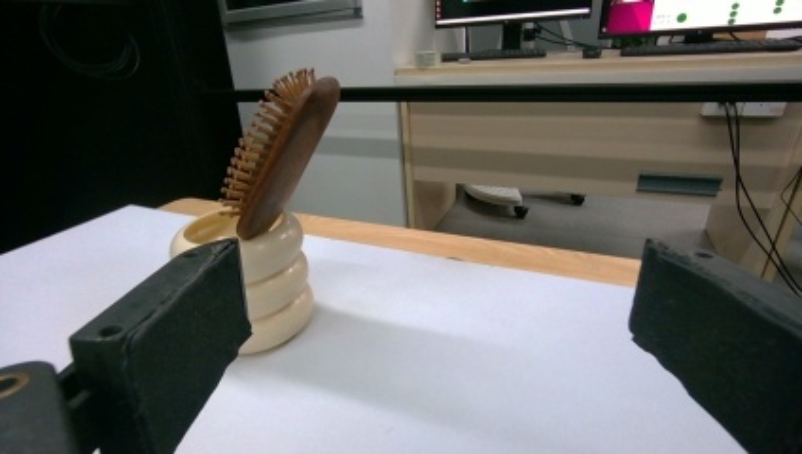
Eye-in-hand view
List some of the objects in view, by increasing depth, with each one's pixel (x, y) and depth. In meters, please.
1. brown wooden hairbrush: [267, 165]; 0.263 m
2. black keyboard: [744, 46]; 1.125 m
3. black computer mouse: [587, 52]; 1.288 m
4. black keyboard: [485, 53]; 1.541 m

